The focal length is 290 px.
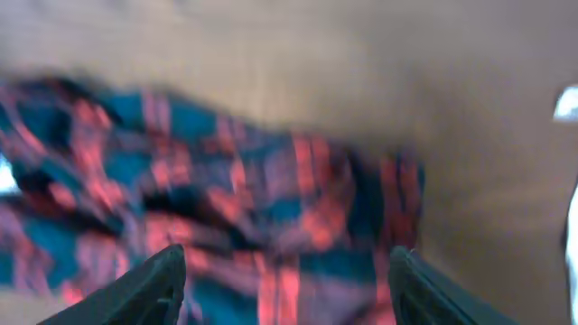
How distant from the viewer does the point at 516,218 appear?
0.23 metres

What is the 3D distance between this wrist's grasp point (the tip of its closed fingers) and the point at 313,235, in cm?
13.6

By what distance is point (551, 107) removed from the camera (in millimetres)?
259

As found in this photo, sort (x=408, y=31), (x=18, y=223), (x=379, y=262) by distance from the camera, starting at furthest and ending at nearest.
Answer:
(x=408, y=31) > (x=18, y=223) > (x=379, y=262)

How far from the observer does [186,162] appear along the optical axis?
0.848 feet

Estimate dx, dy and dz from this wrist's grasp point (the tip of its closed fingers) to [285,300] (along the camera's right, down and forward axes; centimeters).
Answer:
(0.0, 6.7, 11.9)

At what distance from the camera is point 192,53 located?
326 mm

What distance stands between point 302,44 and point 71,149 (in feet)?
0.83

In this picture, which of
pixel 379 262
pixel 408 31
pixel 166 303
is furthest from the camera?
pixel 408 31

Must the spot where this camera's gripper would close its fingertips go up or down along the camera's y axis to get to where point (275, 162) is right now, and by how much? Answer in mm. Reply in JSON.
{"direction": "up", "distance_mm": 34}

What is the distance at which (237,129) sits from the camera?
0.939ft

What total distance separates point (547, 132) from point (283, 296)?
26.4 centimetres

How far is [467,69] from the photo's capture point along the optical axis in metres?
0.28

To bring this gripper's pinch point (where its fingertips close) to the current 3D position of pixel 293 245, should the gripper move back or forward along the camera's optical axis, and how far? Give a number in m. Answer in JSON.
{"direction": "forward", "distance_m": 0.134}

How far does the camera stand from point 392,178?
251mm

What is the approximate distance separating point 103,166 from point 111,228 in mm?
57

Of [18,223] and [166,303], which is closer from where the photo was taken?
[166,303]

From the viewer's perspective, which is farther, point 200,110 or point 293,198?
point 200,110

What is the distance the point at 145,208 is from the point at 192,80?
0.14m

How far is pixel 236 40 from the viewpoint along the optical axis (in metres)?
0.32

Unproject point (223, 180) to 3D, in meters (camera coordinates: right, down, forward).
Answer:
(-0.054, 0.016, 0.251)

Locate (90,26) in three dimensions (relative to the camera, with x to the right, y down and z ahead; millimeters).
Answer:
(-241, -166, 358)

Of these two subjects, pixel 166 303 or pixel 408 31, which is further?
pixel 408 31

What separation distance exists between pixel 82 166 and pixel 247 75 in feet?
0.59

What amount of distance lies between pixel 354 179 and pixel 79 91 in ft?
1.02

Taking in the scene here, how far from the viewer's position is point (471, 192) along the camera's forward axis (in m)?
0.24

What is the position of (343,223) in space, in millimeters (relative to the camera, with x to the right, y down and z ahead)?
(45, 49, 230)
